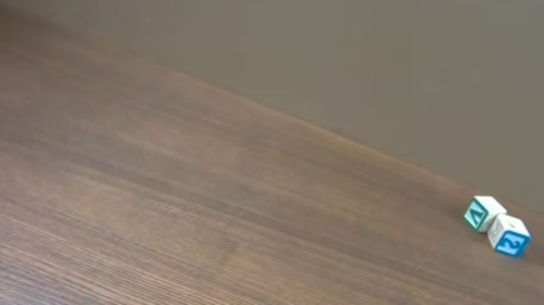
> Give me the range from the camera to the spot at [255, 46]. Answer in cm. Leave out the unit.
60.8
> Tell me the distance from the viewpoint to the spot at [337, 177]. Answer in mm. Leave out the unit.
526
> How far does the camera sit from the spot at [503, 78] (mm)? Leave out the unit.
543
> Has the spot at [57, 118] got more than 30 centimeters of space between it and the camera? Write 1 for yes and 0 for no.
1
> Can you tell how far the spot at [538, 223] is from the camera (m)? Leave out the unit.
0.563
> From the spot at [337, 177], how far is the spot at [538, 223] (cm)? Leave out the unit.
27.2
